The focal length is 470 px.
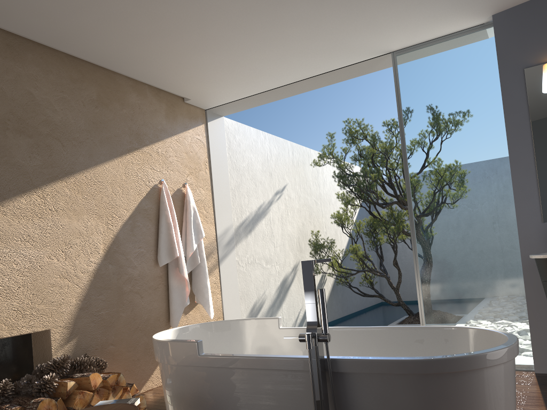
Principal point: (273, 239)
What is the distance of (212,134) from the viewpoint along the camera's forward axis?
226 inches

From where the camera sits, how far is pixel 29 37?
3.64 metres

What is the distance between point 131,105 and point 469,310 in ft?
12.2

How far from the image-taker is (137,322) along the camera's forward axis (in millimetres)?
4423

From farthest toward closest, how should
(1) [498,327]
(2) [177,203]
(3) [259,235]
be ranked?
(3) [259,235] > (2) [177,203] > (1) [498,327]

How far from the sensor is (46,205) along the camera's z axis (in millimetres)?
3745

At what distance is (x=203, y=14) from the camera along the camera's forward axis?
11.6 feet

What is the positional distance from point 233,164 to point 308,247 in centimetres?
223

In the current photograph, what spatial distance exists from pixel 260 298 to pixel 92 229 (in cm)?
275

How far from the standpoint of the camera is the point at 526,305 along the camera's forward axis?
157 inches

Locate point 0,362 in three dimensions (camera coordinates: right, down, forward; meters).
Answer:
(-2.05, 0.92, 3.55)

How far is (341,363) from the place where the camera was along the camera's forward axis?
2.10m

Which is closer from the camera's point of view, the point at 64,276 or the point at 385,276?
the point at 64,276

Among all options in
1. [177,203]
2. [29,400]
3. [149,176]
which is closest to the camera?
[29,400]

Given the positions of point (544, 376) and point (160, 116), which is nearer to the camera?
point (544, 376)

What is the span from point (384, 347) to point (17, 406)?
2.42 metres

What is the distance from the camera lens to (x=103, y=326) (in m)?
4.09

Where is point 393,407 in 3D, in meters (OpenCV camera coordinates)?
(0.52, 0.72, 2.02)

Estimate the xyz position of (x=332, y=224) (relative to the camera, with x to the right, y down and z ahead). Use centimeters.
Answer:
(108, -27, 865)

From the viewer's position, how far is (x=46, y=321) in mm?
3643

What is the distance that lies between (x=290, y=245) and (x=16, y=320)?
4328 mm

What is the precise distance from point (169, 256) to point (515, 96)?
3.45 m

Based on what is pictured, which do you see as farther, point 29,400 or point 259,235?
point 259,235
